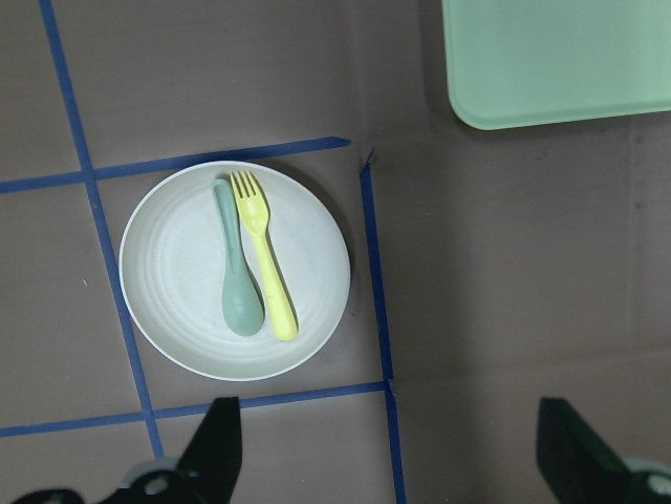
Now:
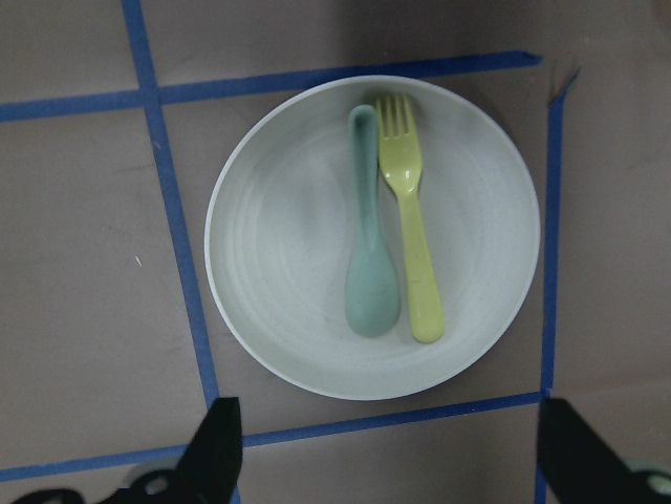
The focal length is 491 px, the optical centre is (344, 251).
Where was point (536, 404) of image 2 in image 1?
[382, 391]
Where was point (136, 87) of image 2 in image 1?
[79, 170]
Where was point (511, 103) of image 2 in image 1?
[330, 172]
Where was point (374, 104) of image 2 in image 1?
[228, 177]
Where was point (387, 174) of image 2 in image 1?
[244, 223]
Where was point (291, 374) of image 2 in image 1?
[191, 362]
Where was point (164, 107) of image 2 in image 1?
[97, 182]
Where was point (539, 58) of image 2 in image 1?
[348, 141]
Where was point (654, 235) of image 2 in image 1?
[455, 263]
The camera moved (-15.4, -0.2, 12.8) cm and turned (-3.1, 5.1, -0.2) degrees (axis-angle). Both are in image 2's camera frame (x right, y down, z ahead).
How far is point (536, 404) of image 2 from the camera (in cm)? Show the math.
In image 1: (382, 391)
Lens distortion: small
With the camera's turn undone = (382, 391) rotated by (3.1, -5.1, 0.2) degrees = (338, 362)
Shift in x = 338 - 536 = -198 px
Pixels from centre = 338 - 344 = -6 px
Depth = (focal length * move right - pixels from centre * move ahead) / shift = (491 * (-15.4) - (-6) * 12.8) / (-198) = (-7561.4 - (-76.8)) / (-198) = -7484.6 / (-198) = 37.8 cm
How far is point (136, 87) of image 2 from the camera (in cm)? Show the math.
In image 1: (79, 170)
Lens distortion: small
With the camera's turn undone = (79, 170) rotated by (3.1, -5.1, 0.2) degrees = (17, 136)
Shift in x = 17 - 136 = -119 px
Pixels from centre = 17 - 344 = -327 px
Depth = (focal length * move right - pixels from centre * move ahead) / shift = (491 * (-15.4) - (-327) * 12.8) / (-119) = (-7561.4 - (-4185.6)) / (-119) = -3375.8 / (-119) = 28.4 cm
